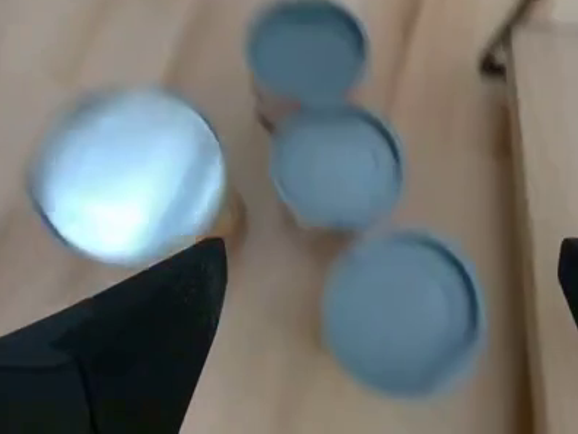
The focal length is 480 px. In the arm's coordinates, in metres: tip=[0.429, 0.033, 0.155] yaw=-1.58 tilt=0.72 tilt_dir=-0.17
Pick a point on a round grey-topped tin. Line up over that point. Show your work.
Round grey-topped tin: at (127, 173)
Going straight down, the gripper lands at: (351, 293)
Offset right in the image ≈ -0.084 m
Offset up in the image ≈ 0.038 m
Image right, in the arm's axes = (cos(yaw), sin(yaw)) = (cos(-1.58), sin(-1.58)) = (-0.009, -1.000)
Image up, in the arm's axes = (-sin(yaw), cos(yaw)) = (1.000, -0.009)
Move = offset right × image right + offset up × image up = -0.084 × (-0.009, -1.000) + 0.038 × (1.000, -0.009) = (0.039, 0.084) m
Target = tip + move = (0.429, 0.033) + (0.039, 0.084) = (0.468, 0.117) m
Distance to move = √(0.039² + 0.084²) = 0.093 m
Lined up before moving (within 0.02 m)? 0.093 ≥ 0.02, so no
